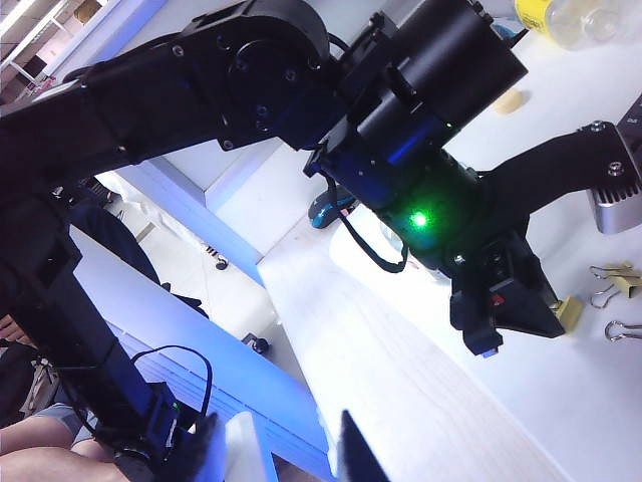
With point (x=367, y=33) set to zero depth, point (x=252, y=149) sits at 21.4 inches.
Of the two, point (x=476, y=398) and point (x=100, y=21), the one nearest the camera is point (x=476, y=398).
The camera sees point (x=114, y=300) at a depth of 29.9 inches.
